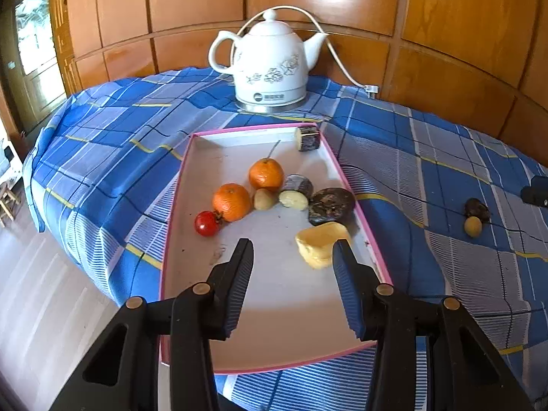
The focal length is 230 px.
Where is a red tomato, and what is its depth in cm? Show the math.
Position in the image: (206, 224)
Edges: (202, 211), (210, 236)
Size in pixels = √((210 - 202)² + (236 - 211)²) = 26 px
Actual size ≈ 2.5 cm
Depth = focal length · actual size / size in pixels = 230 · 2.5 / 26 = 22.1 cm
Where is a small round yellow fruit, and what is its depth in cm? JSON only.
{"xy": [472, 226], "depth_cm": 22.9}
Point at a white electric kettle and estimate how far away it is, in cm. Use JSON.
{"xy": [271, 66], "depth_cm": 36.3}
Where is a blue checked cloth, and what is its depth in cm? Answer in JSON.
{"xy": [101, 168], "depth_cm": 29.8}
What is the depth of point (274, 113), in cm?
42.0
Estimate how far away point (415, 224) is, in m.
0.24
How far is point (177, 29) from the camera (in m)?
0.54
